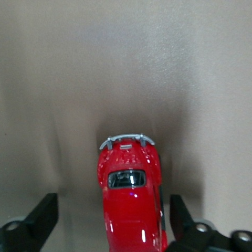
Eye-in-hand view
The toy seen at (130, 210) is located 1.8 inches from the end effector's fingertips.
